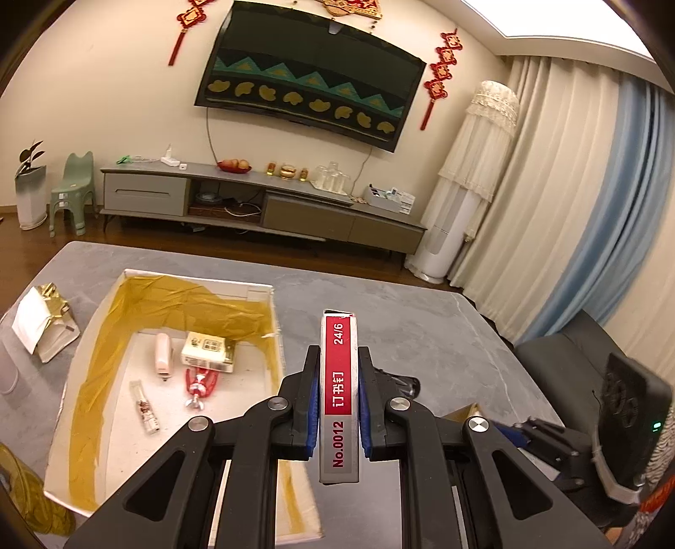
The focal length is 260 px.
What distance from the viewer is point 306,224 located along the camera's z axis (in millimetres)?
1575

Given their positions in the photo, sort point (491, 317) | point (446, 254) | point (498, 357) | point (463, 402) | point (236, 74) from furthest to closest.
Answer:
1. point (446, 254)
2. point (491, 317)
3. point (236, 74)
4. point (498, 357)
5. point (463, 402)

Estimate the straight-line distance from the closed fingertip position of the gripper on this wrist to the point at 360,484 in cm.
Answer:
25.4

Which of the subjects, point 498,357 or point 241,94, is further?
point 241,94

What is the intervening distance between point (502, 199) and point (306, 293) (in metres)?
1.873

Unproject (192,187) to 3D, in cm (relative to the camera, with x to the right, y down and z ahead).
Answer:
(-87.3, -59.3, 130.4)

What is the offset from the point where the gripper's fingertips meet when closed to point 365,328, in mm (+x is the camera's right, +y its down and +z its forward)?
(61, 55, 413)

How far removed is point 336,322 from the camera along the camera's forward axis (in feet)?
0.346

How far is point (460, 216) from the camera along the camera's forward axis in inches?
69.54

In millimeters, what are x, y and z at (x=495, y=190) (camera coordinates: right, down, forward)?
(1275, -770, 1707)

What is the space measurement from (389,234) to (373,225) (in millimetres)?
148

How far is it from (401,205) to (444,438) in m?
2.075

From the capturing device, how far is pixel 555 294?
126.6 centimetres

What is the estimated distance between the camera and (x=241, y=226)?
147.0 centimetres

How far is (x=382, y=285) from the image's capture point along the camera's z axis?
734 millimetres

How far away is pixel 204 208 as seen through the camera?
1.390 meters

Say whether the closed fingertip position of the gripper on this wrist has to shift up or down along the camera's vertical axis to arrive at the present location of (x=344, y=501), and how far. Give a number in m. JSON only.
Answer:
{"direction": "down", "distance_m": 0.225}

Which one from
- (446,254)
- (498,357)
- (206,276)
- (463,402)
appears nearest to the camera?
(463,402)

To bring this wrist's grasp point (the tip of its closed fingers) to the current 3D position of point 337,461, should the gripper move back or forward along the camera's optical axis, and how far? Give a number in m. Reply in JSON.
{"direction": "back", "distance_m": 0.051}

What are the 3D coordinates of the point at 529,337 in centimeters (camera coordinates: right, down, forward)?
(133.9, 35.8, 142.3)

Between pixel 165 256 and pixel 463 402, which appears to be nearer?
pixel 463 402

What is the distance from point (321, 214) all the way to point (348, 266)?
434 millimetres

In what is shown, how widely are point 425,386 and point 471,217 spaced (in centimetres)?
177.2

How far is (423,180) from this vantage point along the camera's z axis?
2.001 m

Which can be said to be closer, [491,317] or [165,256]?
[165,256]

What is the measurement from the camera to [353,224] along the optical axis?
1.659 m

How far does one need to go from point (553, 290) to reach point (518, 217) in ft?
2.052
